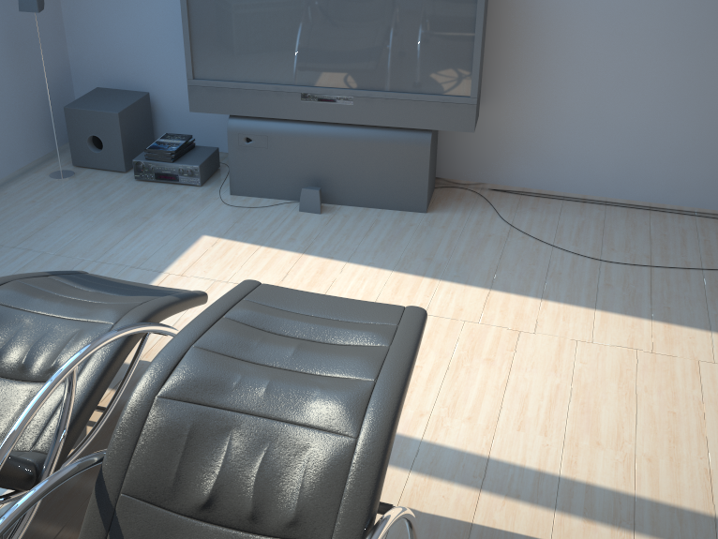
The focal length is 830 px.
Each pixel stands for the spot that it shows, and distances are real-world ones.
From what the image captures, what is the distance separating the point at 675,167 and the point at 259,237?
2.41m

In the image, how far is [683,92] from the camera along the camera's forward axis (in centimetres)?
461

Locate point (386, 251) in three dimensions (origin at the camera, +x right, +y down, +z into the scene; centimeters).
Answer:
(15, -9, 442)

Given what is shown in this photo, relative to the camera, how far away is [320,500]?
6.46 feet

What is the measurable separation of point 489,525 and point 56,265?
2.64 m

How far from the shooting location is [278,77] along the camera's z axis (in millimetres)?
4732

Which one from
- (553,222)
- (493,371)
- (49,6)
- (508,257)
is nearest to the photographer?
(493,371)

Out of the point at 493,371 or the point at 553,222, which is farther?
the point at 553,222

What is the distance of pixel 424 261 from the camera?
14.2ft

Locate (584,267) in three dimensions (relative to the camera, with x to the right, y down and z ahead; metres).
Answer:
(1.16, -0.01, 4.29)

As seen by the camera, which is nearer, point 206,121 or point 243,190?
point 243,190

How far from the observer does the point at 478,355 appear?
3564 mm

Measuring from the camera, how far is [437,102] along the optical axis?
181 inches

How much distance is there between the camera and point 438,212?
16.0 ft

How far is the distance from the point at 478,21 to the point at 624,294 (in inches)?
62.8

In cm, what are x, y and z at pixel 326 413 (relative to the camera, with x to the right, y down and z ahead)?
(-8, 37, 211)

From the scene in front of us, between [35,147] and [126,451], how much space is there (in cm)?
389

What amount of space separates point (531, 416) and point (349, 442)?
136 centimetres

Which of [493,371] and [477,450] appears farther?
[493,371]

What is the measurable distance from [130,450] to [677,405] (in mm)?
2168

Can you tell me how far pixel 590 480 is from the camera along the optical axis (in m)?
2.89

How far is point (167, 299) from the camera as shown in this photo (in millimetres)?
2980

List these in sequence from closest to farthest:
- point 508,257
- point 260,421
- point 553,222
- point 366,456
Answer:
1. point 366,456
2. point 260,421
3. point 508,257
4. point 553,222
